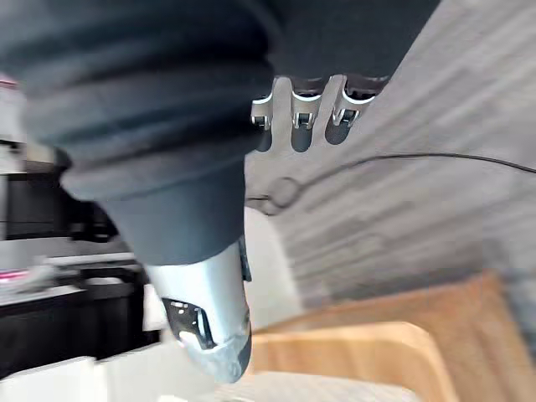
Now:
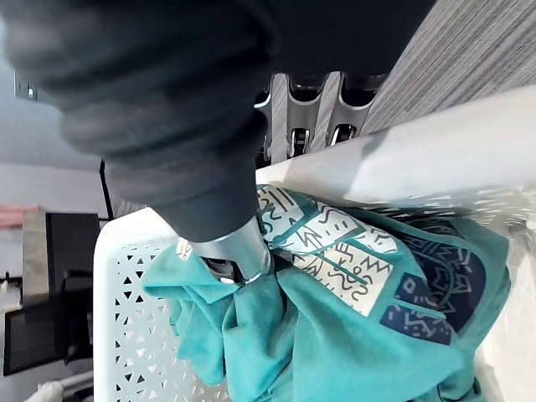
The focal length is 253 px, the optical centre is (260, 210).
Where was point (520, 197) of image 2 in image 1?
out of view
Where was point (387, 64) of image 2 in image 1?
on the gripper
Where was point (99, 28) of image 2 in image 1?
on the gripper
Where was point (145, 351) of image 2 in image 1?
out of view
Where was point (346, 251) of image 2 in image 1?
out of view
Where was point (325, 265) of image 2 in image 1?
out of view
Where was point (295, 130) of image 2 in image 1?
moved
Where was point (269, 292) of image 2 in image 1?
out of view
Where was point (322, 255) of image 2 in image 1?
out of view
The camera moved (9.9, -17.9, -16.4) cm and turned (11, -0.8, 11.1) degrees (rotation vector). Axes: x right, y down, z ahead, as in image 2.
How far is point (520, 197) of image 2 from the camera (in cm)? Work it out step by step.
In image 1: out of view, so can't triangulate
Depth by eye ≈ 8.9 cm
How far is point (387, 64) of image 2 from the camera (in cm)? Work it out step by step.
In image 1: it moves with the camera, so can't triangulate
Depth by eye ≈ 7.0 cm
